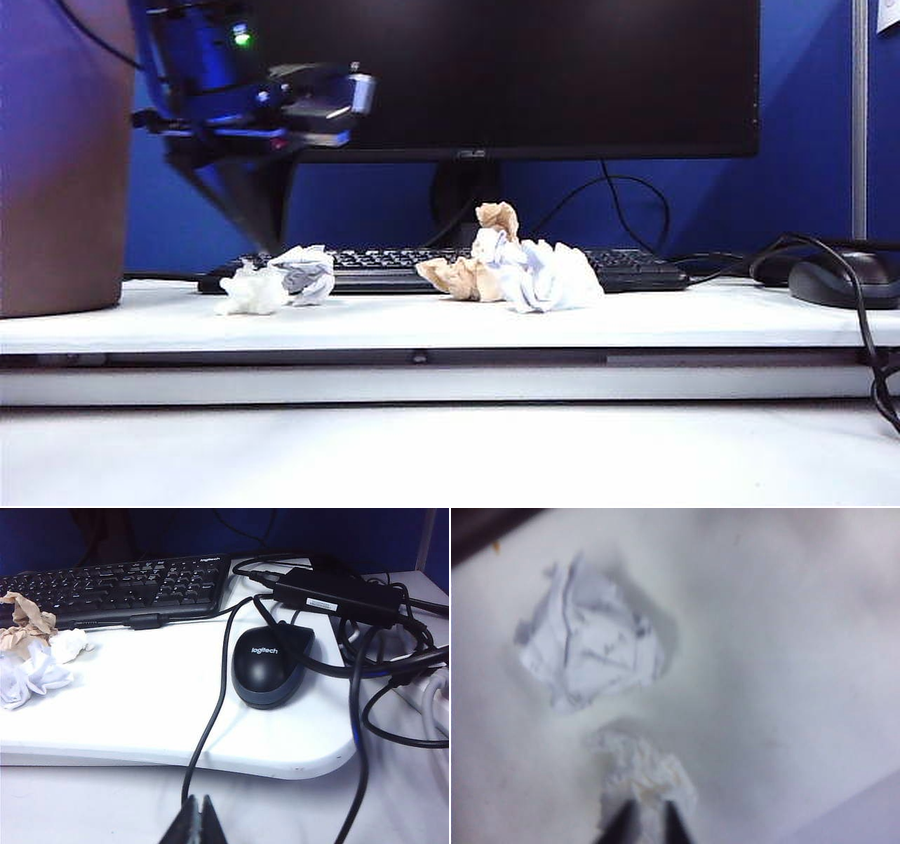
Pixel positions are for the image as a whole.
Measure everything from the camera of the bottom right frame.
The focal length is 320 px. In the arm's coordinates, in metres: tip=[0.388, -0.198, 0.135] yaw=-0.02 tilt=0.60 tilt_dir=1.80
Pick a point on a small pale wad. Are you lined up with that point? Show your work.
Small pale wad: pixel (652, 777)
Where the gripper would land if lowered vertically: (673, 775)
Error right in the image ≈ -0.008 m
Error up in the image ≈ 0.000 m
Image right, in the arm's axes = (cos(yaw), sin(yaw)) = (cos(-0.02), sin(-0.02)) = (1.000, -0.020)
Image up, in the arm's axes = (-sin(yaw), cos(yaw)) = (0.020, 1.000)
Move = error right * image right + error up * image up = -0.008 * (1.000, -0.020) + 0.000 * (0.020, 1.000) = (-0.008, 0.000) m
Goal = tip + move = (0.388, -0.198) + (-0.008, 0.000) = (0.380, -0.198) m
Length of the move = sqrt((-0.008)^2 + 0.000^2) = 0.008 m
Lined up (within 0.02 m)? 0.008 < 0.02, so yes
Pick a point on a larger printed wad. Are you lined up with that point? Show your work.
Larger printed wad: pixel (589, 652)
Where the gripper would land if lowered vertically: (673, 775)
Error right in the image ≈ -0.026 m
Error up in the image ≈ 0.047 m
Image right, in the arm's axes = (cos(yaw), sin(yaw)) = (cos(-0.02), sin(-0.02)) = (1.000, -0.020)
Image up, in the arm's axes = (-sin(yaw), cos(yaw)) = (0.020, 1.000)
Move = error right * image right + error up * image up = -0.026 * (1.000, -0.020) + 0.047 * (0.020, 1.000) = (-0.025, 0.048) m
Goal = tip + move = (0.388, -0.198) + (-0.025, 0.048) = (0.363, -0.150) m
Length of the move = sqrt((-0.025)^2 + 0.048^2) = 0.054 m
Lined up (within 0.02 m)? 0.054 >= 0.02, so no
